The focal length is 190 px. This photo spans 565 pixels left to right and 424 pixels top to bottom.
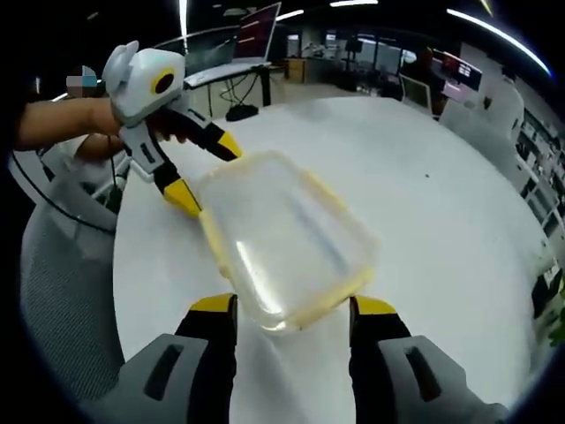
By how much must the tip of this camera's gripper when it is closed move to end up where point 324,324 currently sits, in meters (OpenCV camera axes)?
(0.021, 0.050, 0.027)

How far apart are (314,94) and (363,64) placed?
5.560 feet

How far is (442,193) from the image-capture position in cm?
27.3

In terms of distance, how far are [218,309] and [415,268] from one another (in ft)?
0.711

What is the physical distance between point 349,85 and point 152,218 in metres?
4.993

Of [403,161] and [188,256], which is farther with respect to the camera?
[403,161]

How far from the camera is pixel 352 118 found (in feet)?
1.551

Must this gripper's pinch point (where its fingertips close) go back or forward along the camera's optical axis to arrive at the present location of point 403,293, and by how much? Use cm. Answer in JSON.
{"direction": "forward", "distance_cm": 4.0}

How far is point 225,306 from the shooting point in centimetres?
8.9

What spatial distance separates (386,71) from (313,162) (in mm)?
4482

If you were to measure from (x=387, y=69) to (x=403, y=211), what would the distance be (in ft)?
14.868

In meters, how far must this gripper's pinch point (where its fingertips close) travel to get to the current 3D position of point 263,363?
0.089

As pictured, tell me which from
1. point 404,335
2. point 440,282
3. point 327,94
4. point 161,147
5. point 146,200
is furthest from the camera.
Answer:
point 327,94

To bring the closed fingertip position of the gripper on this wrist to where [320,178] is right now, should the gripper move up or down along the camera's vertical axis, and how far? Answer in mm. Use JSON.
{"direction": "up", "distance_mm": 111}

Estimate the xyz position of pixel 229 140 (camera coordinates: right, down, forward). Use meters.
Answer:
(-0.072, -0.087, 0.201)

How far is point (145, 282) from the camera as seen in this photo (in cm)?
17.5

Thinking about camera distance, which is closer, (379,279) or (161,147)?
(379,279)

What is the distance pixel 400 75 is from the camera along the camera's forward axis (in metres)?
1.330

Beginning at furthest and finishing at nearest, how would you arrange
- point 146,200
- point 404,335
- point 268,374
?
1. point 146,200
2. point 268,374
3. point 404,335

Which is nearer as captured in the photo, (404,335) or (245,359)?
(404,335)

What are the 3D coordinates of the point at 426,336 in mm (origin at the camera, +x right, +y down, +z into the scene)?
(150, 134, 130)

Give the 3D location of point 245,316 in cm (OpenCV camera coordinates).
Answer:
(-4.4, 10.0, 16.0)

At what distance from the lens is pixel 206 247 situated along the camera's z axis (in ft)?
0.692

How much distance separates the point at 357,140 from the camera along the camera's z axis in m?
0.382

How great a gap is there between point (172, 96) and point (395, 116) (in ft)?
2.266

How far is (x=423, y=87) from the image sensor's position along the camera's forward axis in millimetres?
1131

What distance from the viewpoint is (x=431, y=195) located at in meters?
0.267
